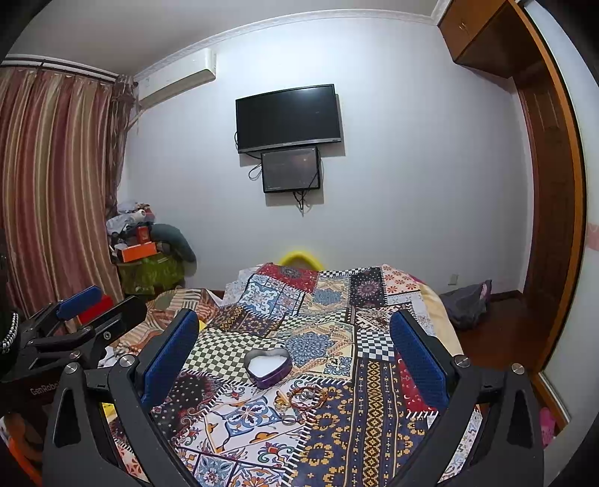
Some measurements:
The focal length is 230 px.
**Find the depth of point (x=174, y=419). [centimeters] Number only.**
29.7

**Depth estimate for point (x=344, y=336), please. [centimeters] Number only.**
50.1

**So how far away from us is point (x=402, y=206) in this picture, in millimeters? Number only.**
1461

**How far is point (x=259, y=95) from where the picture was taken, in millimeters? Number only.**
1402

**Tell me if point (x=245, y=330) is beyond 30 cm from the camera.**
Yep

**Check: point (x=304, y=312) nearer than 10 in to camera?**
Nope

